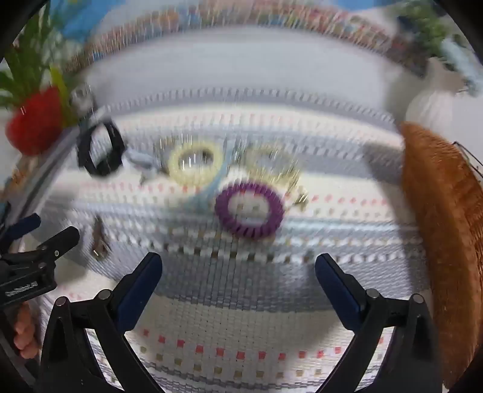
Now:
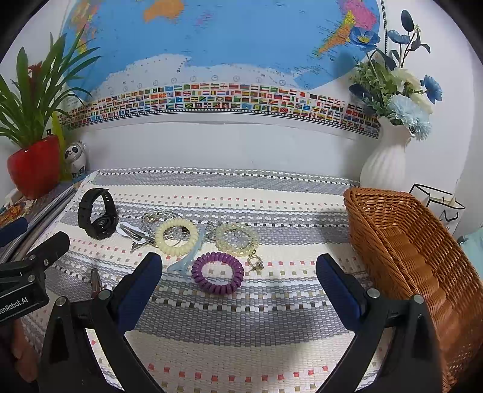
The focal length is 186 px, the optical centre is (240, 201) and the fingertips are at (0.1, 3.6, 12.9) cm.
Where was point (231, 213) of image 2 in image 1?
[264, 132]
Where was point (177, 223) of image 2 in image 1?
[196, 145]
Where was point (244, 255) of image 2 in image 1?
[284, 183]
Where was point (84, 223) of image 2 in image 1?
[83, 161]
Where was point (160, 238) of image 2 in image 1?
[175, 166]
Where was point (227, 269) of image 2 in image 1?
[261, 204]
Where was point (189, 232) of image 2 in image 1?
[212, 155]
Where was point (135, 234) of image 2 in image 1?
[144, 164]
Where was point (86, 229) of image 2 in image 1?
[86, 168]
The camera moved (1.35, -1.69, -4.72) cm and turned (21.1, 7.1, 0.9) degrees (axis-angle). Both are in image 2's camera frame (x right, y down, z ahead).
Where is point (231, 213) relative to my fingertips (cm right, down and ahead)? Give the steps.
Same point in image 1: (264, 132)
Lens distortion: small
Corrected for the turn = (264, 132) rotated by (-21.1, -7.1, -0.9) degrees = (239, 204)
Parallax in y = 204 − 213 = -9 px, too small to triangulate
Depth by eye ≈ 26.8 cm
Right of the camera = (x − centre x) × depth ÷ focal length = (231 − 240) × 26.8 ÷ 186 = -1.3 cm
Down from the camera = (y − centre y) × depth ÷ focal length = (213 − 201) × 26.8 ÷ 186 = 1.7 cm
From the fingertips = (right, down, depth) − fingertips = (-1.3, 1.7, 26.8) − (0.1, 3.6, 12.9) = (-1.4, -1.9, 13.9) cm
Between the fingers? no
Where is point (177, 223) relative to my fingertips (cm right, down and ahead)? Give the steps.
Same point in image 1: (196, 145)
Lens distortion: small
Corrected for the turn = (196, 145) rotated by (-21.1, -7.1, -0.9) degrees = (173, 215)
Parallax in y = 215 − 223 = -8 px, too small to triangulate
Depth by eye ≈ 22.4 cm
Right of the camera ≈ -8.0 cm
Down from the camera ≈ 2.9 cm
From the fingertips = (right, down, depth) − fingertips = (-8.0, 2.9, 22.4) − (0.1, 3.6, 12.9) = (-8.1, -0.7, 9.5) cm
Between the fingers? no
